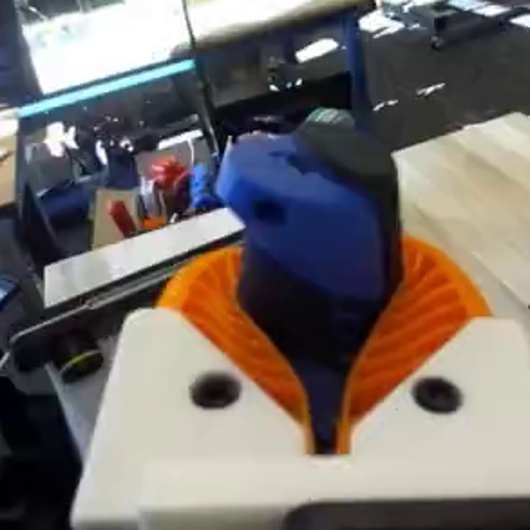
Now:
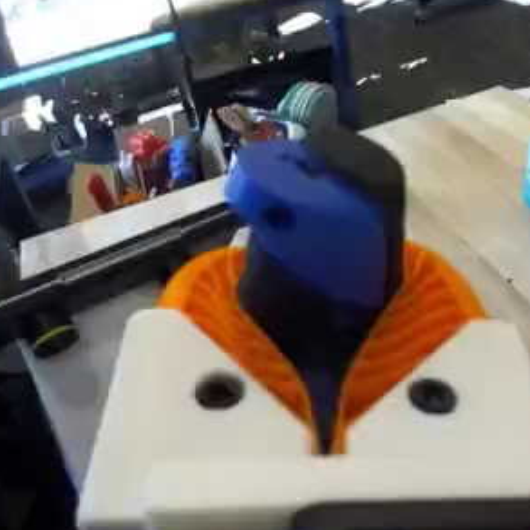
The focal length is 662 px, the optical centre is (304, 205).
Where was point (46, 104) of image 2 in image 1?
[68, 130]
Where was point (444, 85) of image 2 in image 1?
[461, 111]
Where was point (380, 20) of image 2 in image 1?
[397, 47]
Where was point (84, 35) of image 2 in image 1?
[106, 63]
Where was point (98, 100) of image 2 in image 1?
[119, 126]
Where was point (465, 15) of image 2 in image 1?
[482, 41]
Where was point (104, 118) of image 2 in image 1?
[124, 144]
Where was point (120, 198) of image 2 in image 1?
[141, 223]
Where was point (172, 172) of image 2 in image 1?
[193, 198]
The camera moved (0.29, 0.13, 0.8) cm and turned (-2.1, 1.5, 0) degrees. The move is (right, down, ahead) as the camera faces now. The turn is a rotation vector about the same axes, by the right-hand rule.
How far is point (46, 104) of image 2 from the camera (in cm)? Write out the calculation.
Same point in image 1: (68, 130)
Lens distortion: small
Corrected for the turn = (68, 130) rotated by (2.1, -1.5, 0) degrees = (47, 104)
Shift in x = 47 − 46 = 1 px, too small to triangulate
Depth by eye ≈ 269.6 cm
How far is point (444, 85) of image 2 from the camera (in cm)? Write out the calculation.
Same point in image 1: (461, 111)
Lens distortion: small
Corrected for the turn = (461, 111) rotated by (2.1, -1.5, 0) degrees = (444, 87)
Shift in y = 87 − 85 = 2 px, too small to triangulate
Depth by eye ≈ 274.9 cm
